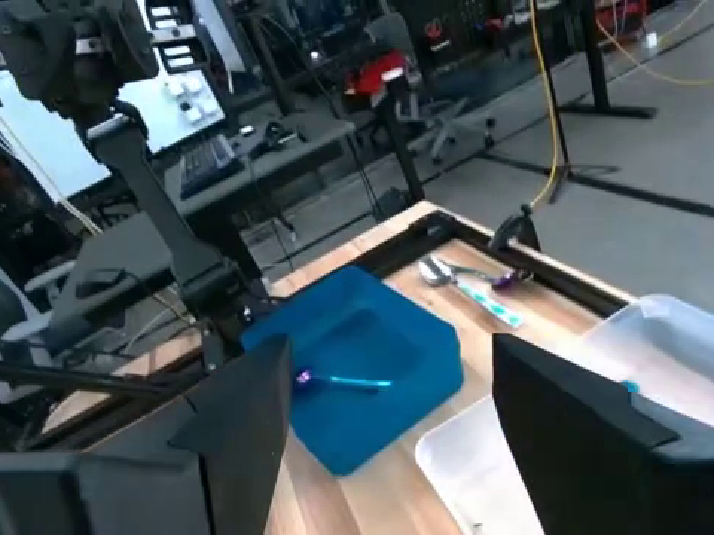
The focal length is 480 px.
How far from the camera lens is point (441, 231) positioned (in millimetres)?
777

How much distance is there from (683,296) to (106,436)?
1775 mm

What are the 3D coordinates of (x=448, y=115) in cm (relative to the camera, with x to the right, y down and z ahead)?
(67.6, -112.9, 357.5)

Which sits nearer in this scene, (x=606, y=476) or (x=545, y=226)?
(x=606, y=476)

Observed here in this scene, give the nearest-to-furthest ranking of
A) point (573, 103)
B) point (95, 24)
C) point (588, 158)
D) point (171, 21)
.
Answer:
point (95, 24) < point (171, 21) < point (588, 158) < point (573, 103)

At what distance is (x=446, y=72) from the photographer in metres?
2.314

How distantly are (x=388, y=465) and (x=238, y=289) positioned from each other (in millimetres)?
346

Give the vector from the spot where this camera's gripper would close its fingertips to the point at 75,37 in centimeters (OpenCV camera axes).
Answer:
(-19.5, -17.0, 20.3)

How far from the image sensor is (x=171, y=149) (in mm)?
3070

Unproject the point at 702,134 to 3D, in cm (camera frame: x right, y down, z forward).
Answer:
(178.5, -68.8, 249.1)

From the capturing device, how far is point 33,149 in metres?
2.747

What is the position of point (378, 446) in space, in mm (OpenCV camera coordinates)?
(21, 175, 471)

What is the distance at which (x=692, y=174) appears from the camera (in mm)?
2228

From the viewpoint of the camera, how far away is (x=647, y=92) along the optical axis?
3186mm

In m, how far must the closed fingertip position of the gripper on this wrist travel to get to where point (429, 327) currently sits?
0.432

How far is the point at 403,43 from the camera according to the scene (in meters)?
2.520

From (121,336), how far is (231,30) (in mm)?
2355

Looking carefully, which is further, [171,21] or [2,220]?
[2,220]

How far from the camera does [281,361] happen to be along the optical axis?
92 mm

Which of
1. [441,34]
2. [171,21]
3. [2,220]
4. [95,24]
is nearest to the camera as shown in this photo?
[95,24]

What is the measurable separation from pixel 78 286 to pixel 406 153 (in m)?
2.180

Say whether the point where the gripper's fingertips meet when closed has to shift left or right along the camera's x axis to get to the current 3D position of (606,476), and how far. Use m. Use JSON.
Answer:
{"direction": "right", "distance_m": 0.025}

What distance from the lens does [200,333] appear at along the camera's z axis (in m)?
0.806

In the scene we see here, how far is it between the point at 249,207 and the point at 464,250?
53.9 centimetres

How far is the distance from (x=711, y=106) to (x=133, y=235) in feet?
10.076

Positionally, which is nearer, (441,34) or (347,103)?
(441,34)

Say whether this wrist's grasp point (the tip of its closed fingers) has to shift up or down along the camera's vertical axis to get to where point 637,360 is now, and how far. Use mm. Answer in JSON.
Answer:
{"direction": "down", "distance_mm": 66}
